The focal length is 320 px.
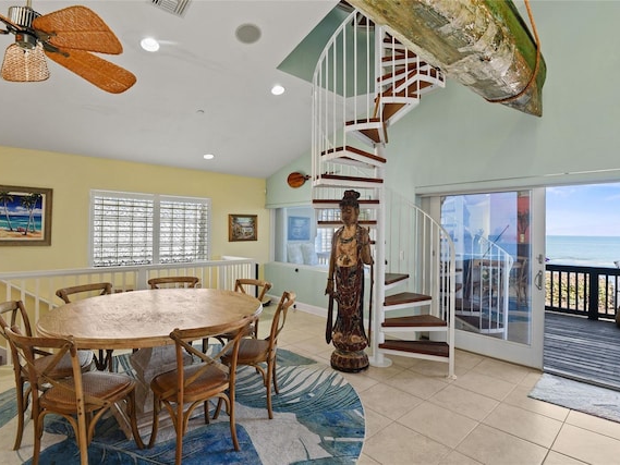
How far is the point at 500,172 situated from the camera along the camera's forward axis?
3281 millimetres

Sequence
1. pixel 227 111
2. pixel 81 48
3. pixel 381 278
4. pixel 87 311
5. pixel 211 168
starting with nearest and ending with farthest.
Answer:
1. pixel 81 48
2. pixel 87 311
3. pixel 381 278
4. pixel 227 111
5. pixel 211 168

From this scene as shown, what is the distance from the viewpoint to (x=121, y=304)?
8.12ft

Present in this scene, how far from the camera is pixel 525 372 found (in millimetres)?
3117

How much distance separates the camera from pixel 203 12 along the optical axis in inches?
111

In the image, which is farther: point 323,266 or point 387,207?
point 323,266

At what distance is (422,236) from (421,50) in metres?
2.72

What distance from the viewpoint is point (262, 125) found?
4.51 metres

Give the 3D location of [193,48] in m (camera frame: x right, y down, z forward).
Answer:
(-1.13, -1.78, 3.12)

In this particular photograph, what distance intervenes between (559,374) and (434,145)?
8.91 ft

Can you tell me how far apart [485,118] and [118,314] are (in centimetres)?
384

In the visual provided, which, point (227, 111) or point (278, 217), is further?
point (278, 217)

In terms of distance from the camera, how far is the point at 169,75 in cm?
337

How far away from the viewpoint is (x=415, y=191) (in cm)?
399

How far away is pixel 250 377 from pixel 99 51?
8.95ft

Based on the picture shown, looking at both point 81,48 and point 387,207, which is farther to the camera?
point 387,207

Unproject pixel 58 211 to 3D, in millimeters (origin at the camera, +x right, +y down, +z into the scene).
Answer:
(-3352, -276, 4337)

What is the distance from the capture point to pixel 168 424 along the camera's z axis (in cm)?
224

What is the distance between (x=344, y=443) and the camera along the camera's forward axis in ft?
6.76

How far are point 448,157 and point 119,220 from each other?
184 inches

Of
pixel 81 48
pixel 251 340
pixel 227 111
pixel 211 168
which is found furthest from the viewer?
pixel 211 168

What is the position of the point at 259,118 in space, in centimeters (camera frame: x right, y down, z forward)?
(-67, -155, 433)

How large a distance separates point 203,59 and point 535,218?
12.3ft
